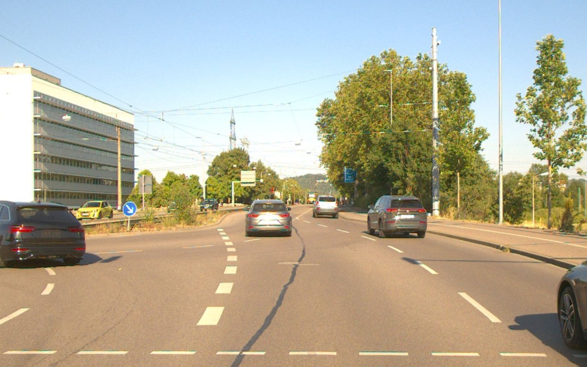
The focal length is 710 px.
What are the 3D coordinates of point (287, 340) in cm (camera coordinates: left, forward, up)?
(7, 780, -165)

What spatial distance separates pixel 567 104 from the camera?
30.9 metres

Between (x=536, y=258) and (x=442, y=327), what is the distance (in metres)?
10.4

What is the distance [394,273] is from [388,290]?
284 cm

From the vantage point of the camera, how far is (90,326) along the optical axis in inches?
346

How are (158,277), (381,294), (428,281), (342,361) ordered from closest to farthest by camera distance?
1. (342,361)
2. (381,294)
3. (428,281)
4. (158,277)

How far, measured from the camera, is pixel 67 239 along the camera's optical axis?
15.8m

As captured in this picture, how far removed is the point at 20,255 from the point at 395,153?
46778 mm

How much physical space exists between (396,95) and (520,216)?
28.0 metres

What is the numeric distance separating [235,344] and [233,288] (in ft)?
15.9

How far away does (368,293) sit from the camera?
11740 millimetres

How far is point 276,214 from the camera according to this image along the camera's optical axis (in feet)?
89.5

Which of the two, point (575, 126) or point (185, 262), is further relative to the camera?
point (575, 126)

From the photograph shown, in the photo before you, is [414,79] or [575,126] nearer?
[575,126]

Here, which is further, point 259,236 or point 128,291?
point 259,236

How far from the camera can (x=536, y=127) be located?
31667 millimetres

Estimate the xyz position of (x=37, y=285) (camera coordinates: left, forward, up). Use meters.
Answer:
(4.65, 13.24, -1.77)

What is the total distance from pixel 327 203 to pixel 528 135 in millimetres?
23372

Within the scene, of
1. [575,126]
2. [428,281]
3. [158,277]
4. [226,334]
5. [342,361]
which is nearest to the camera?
[342,361]

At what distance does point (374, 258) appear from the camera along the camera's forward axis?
18.4m

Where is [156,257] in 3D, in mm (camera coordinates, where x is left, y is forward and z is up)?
(3592, 18910, -1868)

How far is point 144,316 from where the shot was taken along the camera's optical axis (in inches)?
376

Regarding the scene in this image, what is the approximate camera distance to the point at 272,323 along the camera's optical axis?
8859mm
